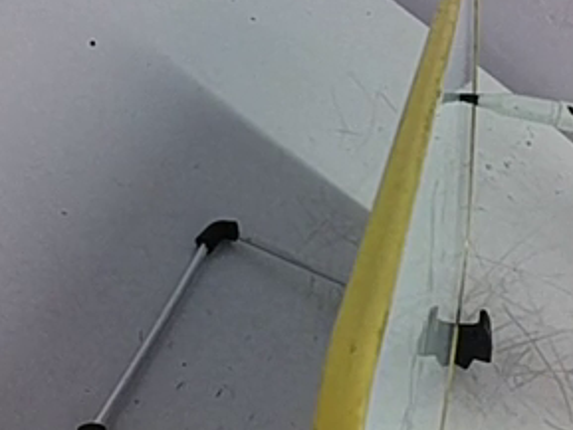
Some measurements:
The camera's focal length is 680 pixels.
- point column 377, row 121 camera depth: 0.51 m
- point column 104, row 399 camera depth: 0.28 m
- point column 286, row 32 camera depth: 0.54 m
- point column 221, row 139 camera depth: 0.42 m
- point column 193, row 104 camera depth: 0.43 m
